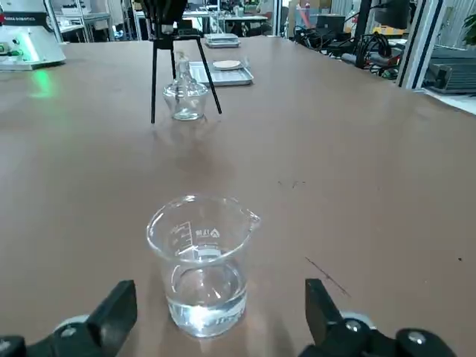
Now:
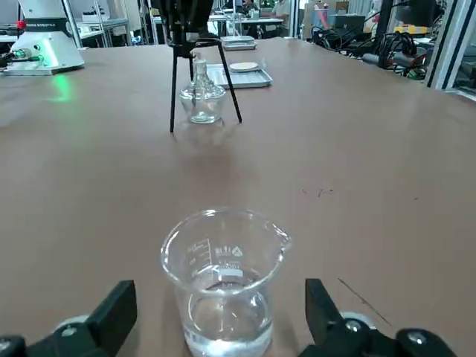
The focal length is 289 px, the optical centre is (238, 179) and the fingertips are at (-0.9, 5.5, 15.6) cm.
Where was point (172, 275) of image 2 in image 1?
[156, 248]
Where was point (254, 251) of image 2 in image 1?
[230, 233]
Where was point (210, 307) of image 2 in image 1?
[191, 280]
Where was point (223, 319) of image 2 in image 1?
[202, 291]
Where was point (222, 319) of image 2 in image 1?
[201, 292]
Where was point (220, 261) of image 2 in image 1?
[200, 243]
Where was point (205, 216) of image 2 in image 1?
[186, 201]
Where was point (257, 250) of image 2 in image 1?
[232, 231]
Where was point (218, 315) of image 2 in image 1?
[198, 286]
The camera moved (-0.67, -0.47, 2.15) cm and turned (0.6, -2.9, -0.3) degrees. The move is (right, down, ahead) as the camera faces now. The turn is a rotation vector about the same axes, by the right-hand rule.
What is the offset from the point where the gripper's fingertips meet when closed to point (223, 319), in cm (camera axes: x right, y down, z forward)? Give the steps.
Same point in image 1: (202, 291)
Lens distortion: small
Without the rotation = (202, 291) rotated by (-0.6, 2.9, 0.3) degrees = (216, 294)
Parallax in y = 294 − 319 = -25 px
Pixels from centre = 294 − 179 = 115 px
Depth = (focal length × move down − pixels from centre × move ahead) / parallax = (289 × (-0.47) − 115 × 2.15) / (-25) = (-135.83 − 247.25) / (-25) = -383.08 / (-25) = 15.3 cm
Right of the camera = (x − centre x) × depth / focal length = (223 − 238) × 15.3 / 289 = -0.8 cm
Down from the camera = (y − centre y) × depth / focal length = (319 − 179) × 15.3 / 289 = 7.4 cm
Offset = (right, down, depth) − fingertips = (-0.8, 7.4, 15.3) − (-0.9, 5.5, 15.6) = (0.1, 1.9, -0.3) cm
Between the fingers? no
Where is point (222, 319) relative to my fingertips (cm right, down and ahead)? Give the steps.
Same point in image 1: (201, 292)
Lens distortion: small
Without the rotation = (201, 292) rotated by (-0.6, 2.9, 0.3) degrees = (215, 295)
Parallax in y = 295 − 319 = -24 px
Pixels from centre = 295 − 179 = 116 px
Depth = (focal length × move down − pixels from centre × move ahead) / parallax = (289 × (-0.47) − 116 × 2.15) / (-24) = (-135.83 − 249.4) / (-24) = -385.23 / (-24) = 16.1 cm
Right of the camera = (x − centre x) × depth / focal length = (222 − 238) × 16.1 / 289 = -0.9 cm
Down from the camera = (y − centre y) × depth / focal length = (319 − 179) × 16.1 / 289 = 7.8 cm
Offset = (right, down, depth) − fingertips = (-0.9, 7.8, 16.1) − (-0.9, 5.5, 15.6) = (0.0, 2.3, 0.5) cm
Between the fingers? no
